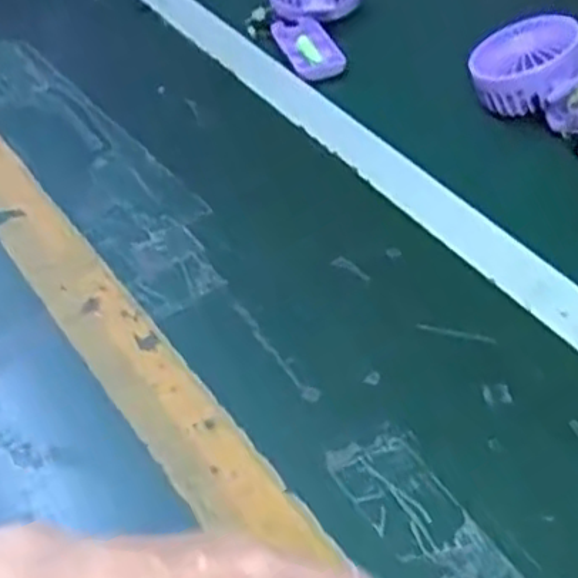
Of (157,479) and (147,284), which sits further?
(147,284)

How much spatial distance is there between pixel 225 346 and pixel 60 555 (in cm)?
25.6

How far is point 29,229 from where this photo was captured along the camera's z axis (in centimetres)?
63.6

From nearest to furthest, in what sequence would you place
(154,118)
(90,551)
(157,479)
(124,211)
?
(90,551) < (157,479) < (124,211) < (154,118)

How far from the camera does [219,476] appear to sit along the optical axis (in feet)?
1.475

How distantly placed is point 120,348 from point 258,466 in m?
0.128

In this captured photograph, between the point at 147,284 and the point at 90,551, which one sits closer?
the point at 90,551

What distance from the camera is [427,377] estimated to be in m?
0.491

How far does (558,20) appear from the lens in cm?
69.7

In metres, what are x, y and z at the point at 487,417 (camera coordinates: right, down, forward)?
(0.113, 0.073, 0.471)

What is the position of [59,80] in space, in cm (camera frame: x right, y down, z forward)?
(-21.3, -19.1, 82.1)

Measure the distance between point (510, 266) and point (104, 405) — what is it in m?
0.275

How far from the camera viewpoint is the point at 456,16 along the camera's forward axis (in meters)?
0.945

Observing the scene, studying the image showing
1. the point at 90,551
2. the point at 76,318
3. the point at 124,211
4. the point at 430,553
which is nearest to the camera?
the point at 90,551

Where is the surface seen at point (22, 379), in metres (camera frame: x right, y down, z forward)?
(-0.158, 0.054, 0.505)

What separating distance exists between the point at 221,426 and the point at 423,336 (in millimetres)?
135

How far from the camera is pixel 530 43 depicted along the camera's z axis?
694 mm

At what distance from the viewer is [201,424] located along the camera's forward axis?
0.477 m

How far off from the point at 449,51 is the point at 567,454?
1.901 feet

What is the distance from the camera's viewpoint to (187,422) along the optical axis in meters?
0.478

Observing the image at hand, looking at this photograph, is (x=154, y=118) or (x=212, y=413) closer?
(x=212, y=413)

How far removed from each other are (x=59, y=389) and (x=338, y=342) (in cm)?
16.9

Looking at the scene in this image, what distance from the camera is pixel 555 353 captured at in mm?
498
